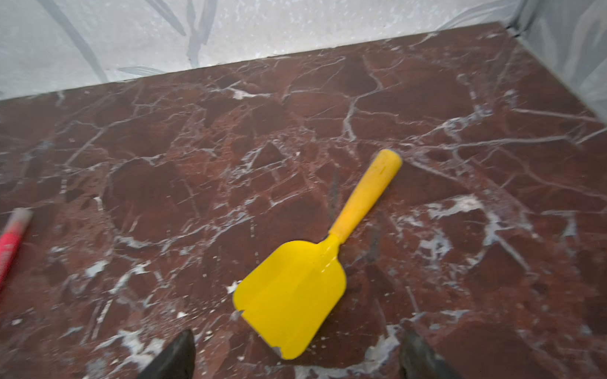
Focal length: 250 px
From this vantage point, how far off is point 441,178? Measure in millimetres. 271 millimetres or so.
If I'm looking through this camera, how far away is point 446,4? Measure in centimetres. Its depth is about 45.4 centimetres.
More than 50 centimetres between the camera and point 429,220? No.
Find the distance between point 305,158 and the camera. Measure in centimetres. It's 31.0 centimetres away.
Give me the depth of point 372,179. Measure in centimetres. Its depth is about 24.5 centimetres.
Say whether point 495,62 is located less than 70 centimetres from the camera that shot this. Yes.
